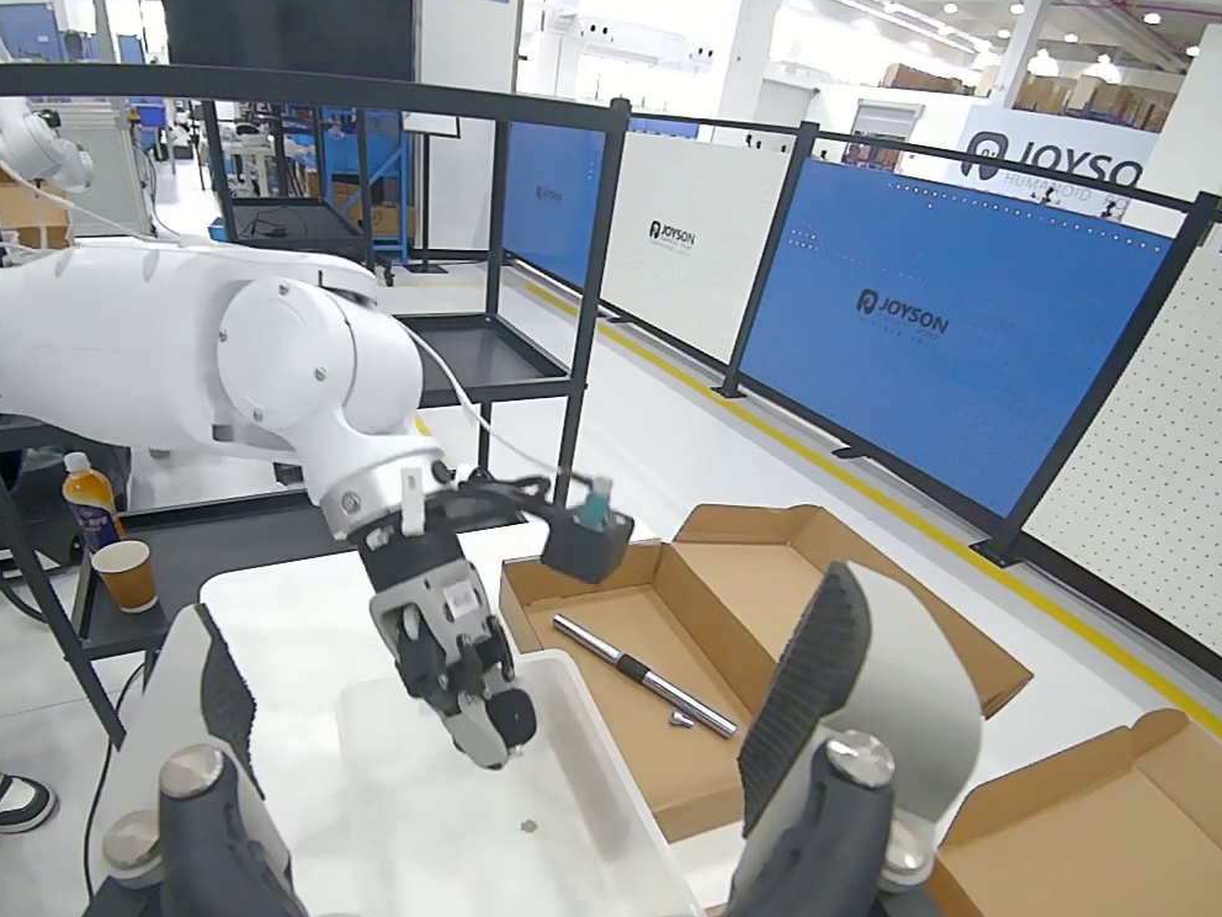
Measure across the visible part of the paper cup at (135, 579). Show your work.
True size ≈ 9.9 cm
Edge pixels: (111, 543), (152, 605)
Size in pixels = sqrt((152 - 111)^2 + (605 - 543)^2) = 74 px
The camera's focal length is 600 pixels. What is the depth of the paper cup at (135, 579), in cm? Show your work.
Depth = focal length * true size / size in pixels = 600 * 9.9 / 74 = 80.3 cm
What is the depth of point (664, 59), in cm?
387.9
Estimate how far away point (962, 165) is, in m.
1.907
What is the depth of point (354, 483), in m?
0.306
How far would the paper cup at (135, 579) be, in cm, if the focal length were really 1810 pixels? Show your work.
Depth = focal length * true size / size in pixels = 1810 * 9.9 / 74 = 242.1 cm
